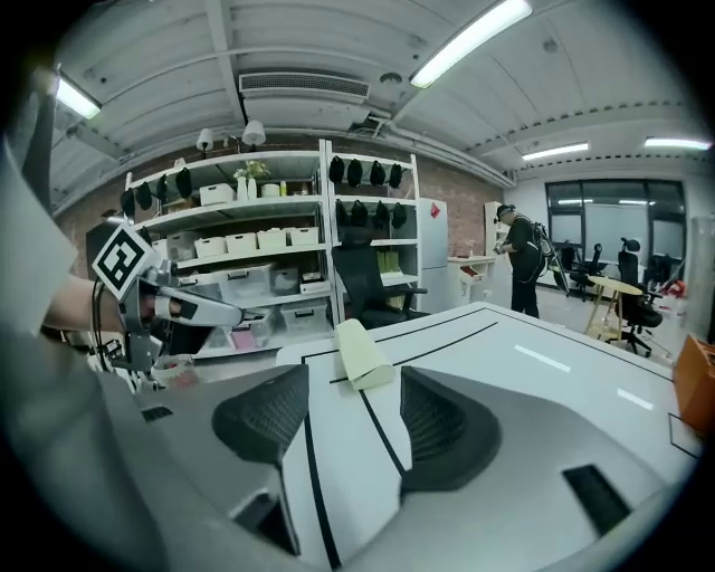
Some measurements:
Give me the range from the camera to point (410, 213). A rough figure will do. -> It's about 1.78 m away.
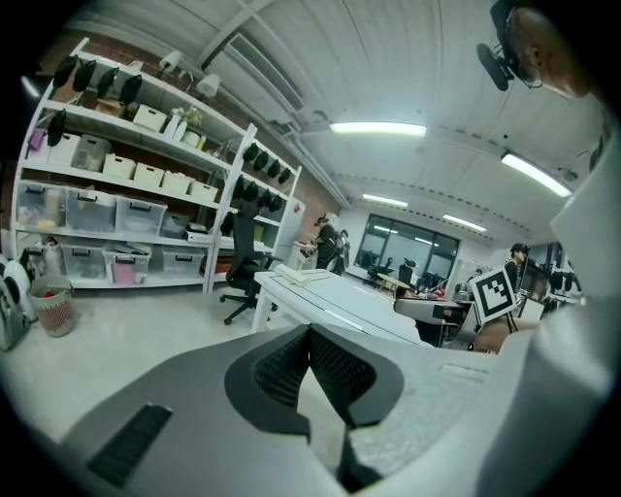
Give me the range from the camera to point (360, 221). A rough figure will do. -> It's about 5.13 m away.
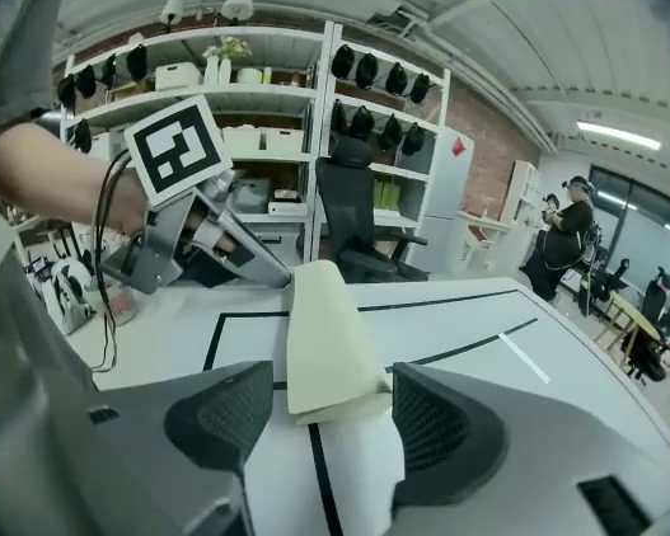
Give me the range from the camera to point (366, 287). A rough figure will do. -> It's about 0.25 m away.
